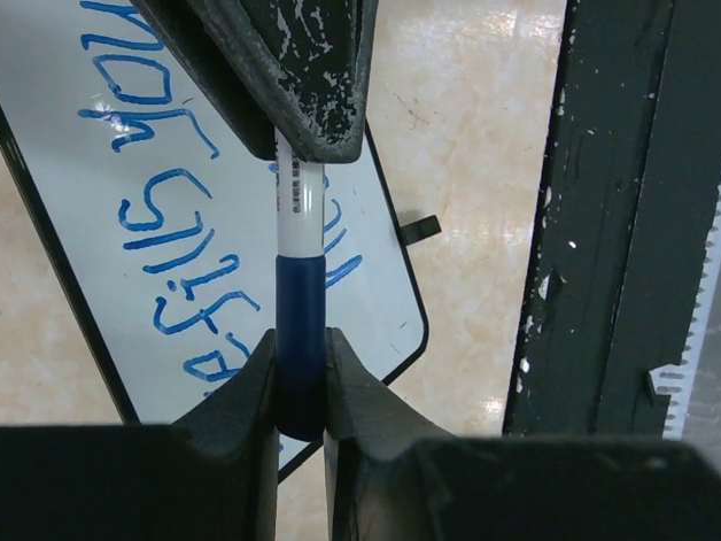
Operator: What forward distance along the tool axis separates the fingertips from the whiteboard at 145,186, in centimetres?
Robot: Close to 8.8 cm.
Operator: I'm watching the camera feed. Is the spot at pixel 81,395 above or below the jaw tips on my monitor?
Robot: In the photo, the spot at pixel 81,395 is below the jaw tips.
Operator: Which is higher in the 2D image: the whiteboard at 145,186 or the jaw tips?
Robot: In the 2D image, the whiteboard at 145,186 appears higher than the jaw tips.
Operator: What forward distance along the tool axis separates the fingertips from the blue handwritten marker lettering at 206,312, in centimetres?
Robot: Close to 5.5 cm.
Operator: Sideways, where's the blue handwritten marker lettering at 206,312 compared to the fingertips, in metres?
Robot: Maybe 0.046 m left.
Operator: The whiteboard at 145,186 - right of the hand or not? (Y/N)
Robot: N.
